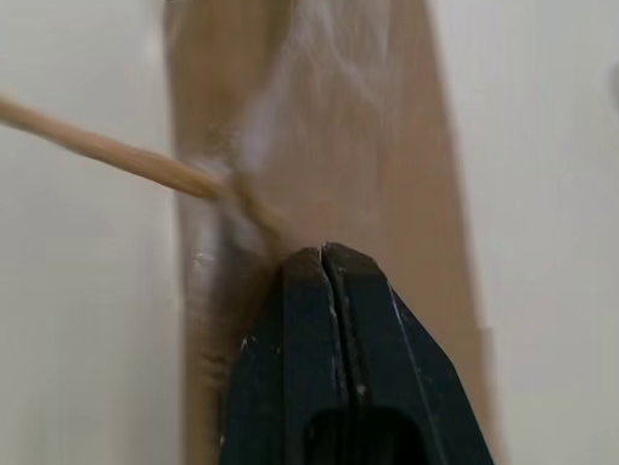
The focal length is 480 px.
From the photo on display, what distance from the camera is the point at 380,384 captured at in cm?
6.0

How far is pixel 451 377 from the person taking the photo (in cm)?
6.5

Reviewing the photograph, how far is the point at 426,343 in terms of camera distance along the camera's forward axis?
68mm

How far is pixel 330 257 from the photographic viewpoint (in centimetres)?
8.3

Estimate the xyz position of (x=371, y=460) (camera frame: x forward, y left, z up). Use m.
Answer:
(0.063, -0.008, -0.029)

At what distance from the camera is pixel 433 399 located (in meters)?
0.061

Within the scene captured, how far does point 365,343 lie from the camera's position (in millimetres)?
64

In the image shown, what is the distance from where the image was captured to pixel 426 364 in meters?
0.065

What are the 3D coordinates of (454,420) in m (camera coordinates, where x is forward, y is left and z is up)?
(0.060, -0.017, -0.023)

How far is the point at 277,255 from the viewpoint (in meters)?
0.087

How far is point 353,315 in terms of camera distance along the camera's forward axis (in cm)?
6.9

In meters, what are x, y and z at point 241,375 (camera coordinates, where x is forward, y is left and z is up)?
(0.063, 0.009, -0.019)
